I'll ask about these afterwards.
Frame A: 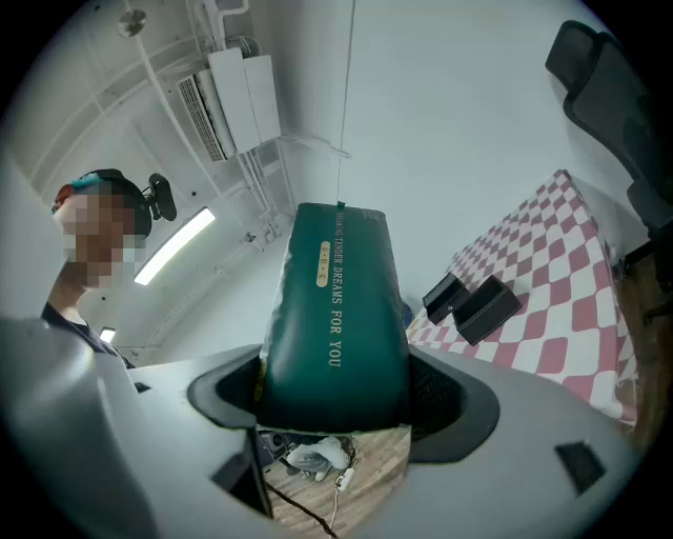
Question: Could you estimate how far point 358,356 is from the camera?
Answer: 8 centimetres.

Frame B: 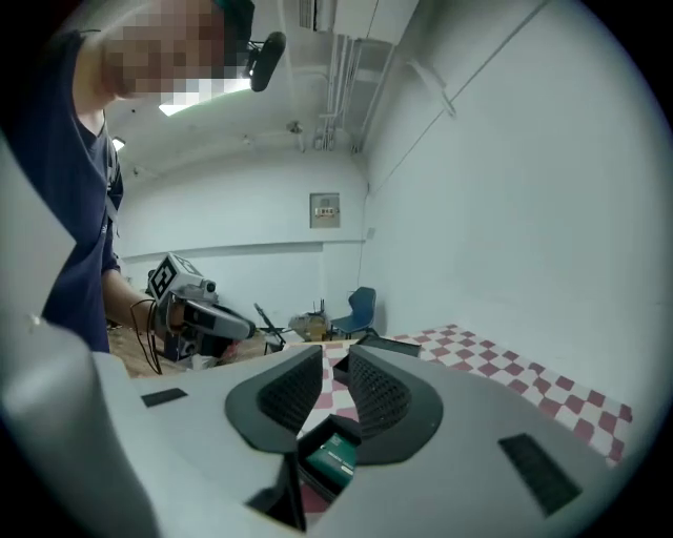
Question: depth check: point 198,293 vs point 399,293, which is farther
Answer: Point 399,293.

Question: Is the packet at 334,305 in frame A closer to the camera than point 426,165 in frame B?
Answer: Yes.

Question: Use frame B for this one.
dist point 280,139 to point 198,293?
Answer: 273 centimetres.

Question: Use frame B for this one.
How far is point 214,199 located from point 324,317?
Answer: 253 centimetres.

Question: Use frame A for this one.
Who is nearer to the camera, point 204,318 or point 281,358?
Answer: Point 281,358.

